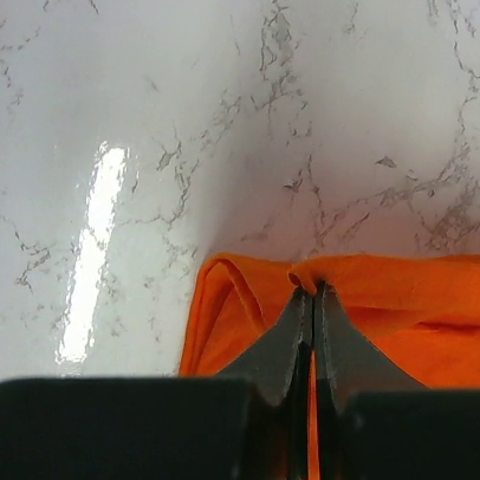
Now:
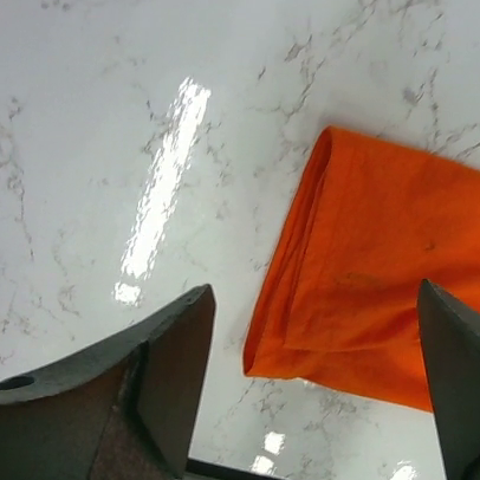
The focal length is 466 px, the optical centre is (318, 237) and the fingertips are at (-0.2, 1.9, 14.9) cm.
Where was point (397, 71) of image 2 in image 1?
[273, 162]
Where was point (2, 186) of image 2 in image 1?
out of view
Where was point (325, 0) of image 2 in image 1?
[188, 107]
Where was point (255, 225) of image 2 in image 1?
[155, 334]
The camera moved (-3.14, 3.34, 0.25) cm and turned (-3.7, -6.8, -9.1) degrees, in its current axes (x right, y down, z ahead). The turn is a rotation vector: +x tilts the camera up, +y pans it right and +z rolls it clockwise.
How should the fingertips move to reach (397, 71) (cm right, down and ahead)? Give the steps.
In image 1: (273, 162)
Lens distortion: small
Corrected for the turn = (273, 162) rotated by (3.7, 6.8, 9.1) degrees = (343, 129)
Shift in y = 129 - 71 = 58 px
Pixels from centre = 129 - 237 = -108 px
Depth = (focal length * move down - pixels from centre * move ahead) / shift = (466 * 3.34 - (-108) * 0.25) / 58 = (1556.44 - (-27)) / 58 = 1583.44 / 58 = 27.3 cm
Right of the camera = (x - centre x) * depth / focal length = (397 - 318) * 27.3 / 466 = 4.6 cm
Down from the camera = (y - centre y) * depth / focal length = (71 - 237) * 27.3 / 466 = -9.7 cm
From the fingertips = (right, down, depth) - fingertips = (4.6, -9.7, 27.3) - (-0.2, 1.9, 14.9) = (4.8, -11.6, 12.4) cm
Between the fingers? no
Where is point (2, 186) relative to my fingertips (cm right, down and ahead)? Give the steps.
In image 1: out of view, so can't triangulate
Depth ≈ 25.6 cm
Right of the camera ≈ -17.6 cm
Down from the camera ≈ -2.8 cm
From the fingertips = (right, down, depth) - fingertips = (-17.6, -2.8, 25.6) - (-0.2, 1.9, 14.9) = (-17.4, -4.7, 10.7) cm
Between the fingers? no
